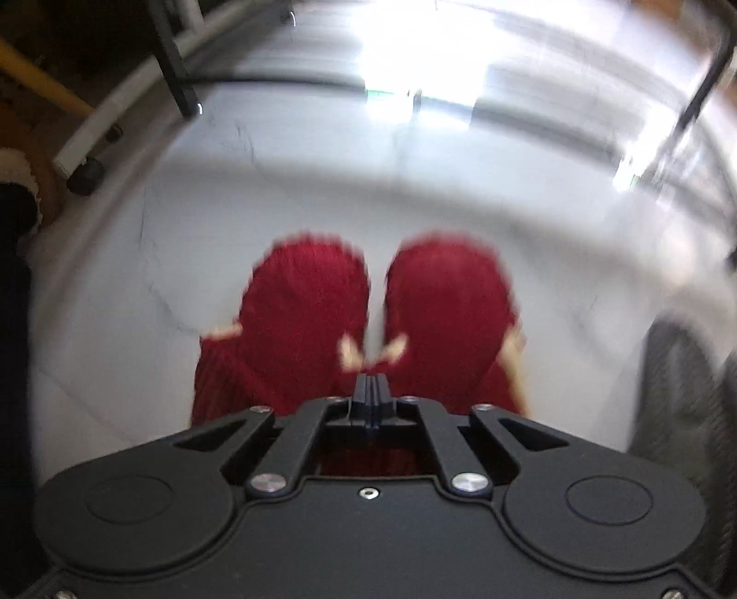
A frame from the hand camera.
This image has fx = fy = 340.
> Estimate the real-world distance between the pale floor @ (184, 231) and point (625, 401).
~424mm
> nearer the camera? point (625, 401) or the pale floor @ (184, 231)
Point (625, 401)
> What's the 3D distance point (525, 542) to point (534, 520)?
~5mm
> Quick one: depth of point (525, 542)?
~41mm
